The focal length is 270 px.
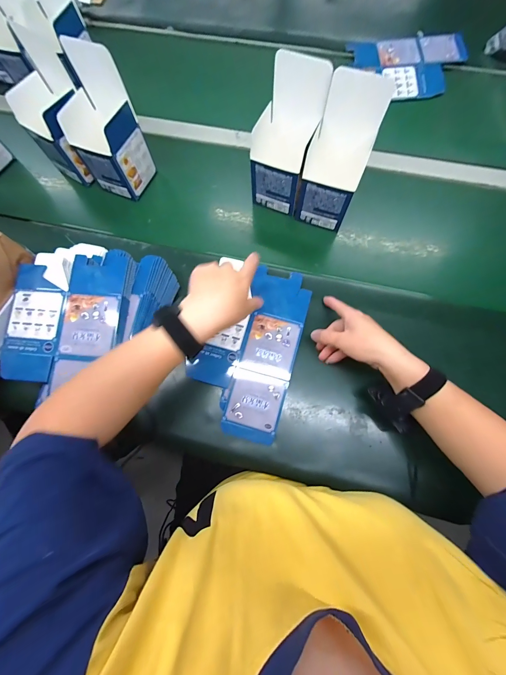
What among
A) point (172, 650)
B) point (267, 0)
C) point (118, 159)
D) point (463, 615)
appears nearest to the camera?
point (172, 650)

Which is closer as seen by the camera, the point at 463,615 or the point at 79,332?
the point at 463,615

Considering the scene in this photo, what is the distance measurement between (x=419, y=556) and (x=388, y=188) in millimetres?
875

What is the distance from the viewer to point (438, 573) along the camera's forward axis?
19.2 cm

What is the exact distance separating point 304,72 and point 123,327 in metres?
0.41

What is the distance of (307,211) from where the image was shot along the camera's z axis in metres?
0.46

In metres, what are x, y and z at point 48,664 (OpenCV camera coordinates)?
(-0.096, 0.153, 0.126)

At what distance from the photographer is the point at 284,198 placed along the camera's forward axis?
461mm

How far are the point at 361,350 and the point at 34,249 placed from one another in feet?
1.75

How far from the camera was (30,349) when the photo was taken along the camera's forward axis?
36.5 centimetres

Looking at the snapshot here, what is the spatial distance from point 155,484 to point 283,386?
46.2 cm

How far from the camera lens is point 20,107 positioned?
432 millimetres

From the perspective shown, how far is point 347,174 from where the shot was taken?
1.264 ft

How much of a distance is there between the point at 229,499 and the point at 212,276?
22.6 cm

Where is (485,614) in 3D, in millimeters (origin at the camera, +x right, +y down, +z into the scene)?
(147, 175, 171)

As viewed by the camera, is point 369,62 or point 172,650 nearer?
point 172,650

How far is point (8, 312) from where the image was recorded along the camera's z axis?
0.38m

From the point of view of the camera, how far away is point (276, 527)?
22.4 centimetres

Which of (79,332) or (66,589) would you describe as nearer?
(66,589)

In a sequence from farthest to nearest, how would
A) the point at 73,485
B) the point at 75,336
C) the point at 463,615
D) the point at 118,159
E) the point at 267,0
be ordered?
the point at 267,0 > the point at 118,159 > the point at 75,336 > the point at 73,485 > the point at 463,615

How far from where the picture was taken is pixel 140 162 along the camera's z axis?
47.3 centimetres

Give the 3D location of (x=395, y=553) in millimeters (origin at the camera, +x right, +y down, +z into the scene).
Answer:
(109, 165, 206)

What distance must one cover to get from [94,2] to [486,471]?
1157 millimetres
